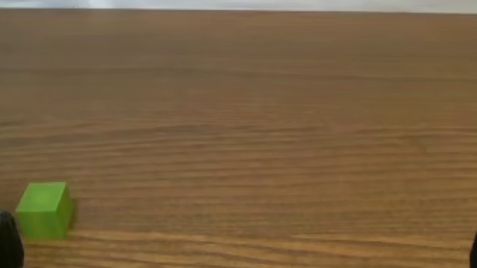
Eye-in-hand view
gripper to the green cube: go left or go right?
left
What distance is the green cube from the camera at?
29.2 cm
